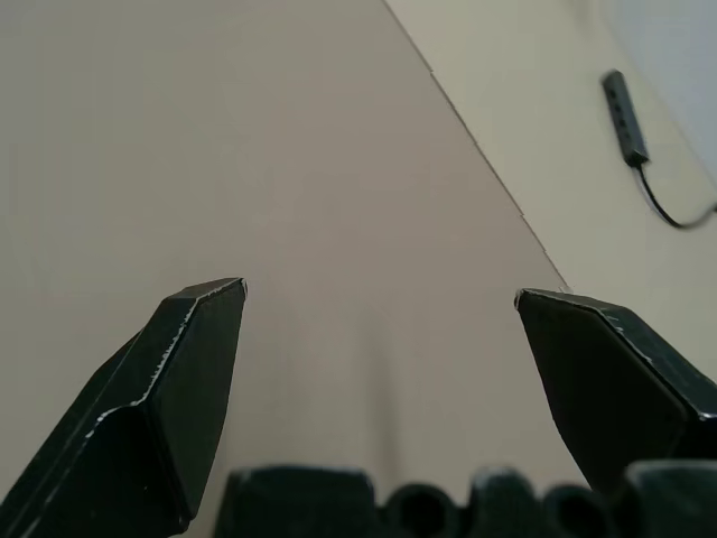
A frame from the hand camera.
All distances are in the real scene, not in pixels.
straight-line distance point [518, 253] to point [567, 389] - 21.2 centimetres
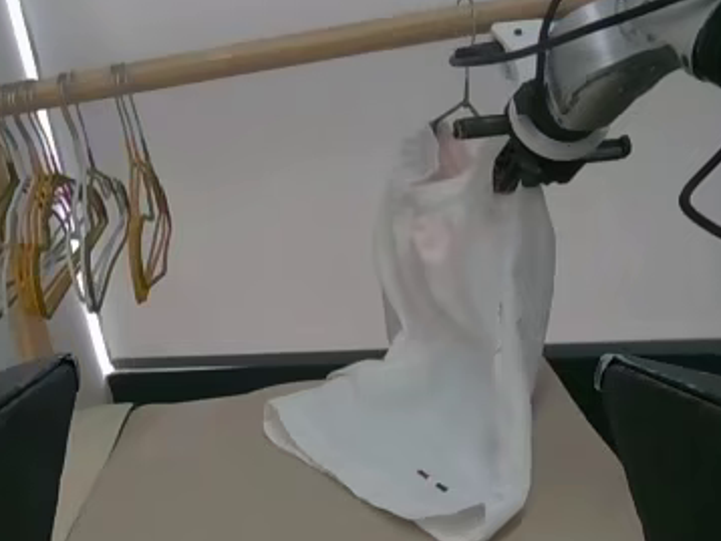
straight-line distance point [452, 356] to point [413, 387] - 4.3 centimetres
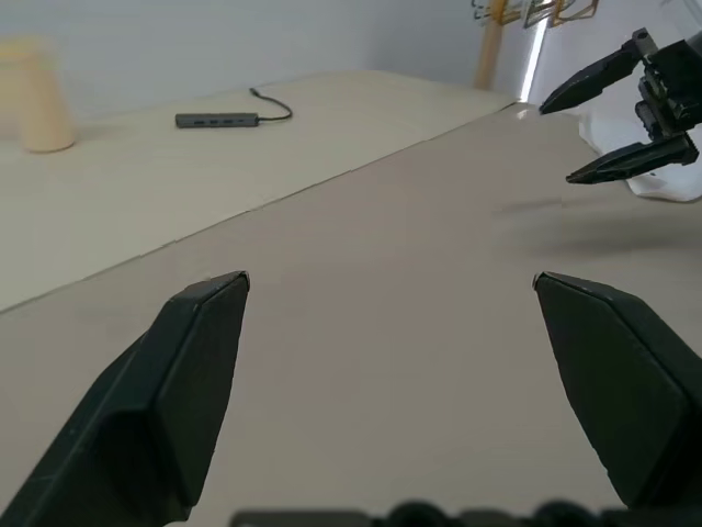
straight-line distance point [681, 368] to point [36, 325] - 31.9 centimetres
